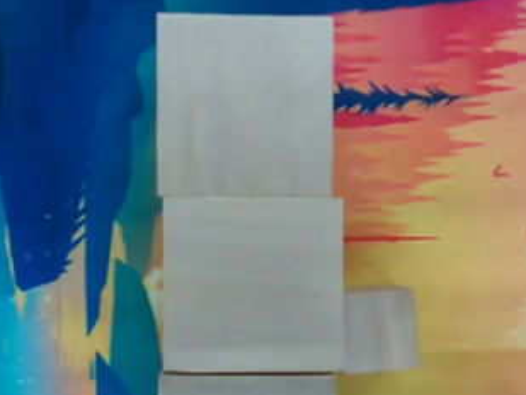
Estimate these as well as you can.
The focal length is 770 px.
What's the minimum gripper opening that fits around the block located at (242, 63)? Give it in centimetres. -> 5.8 cm
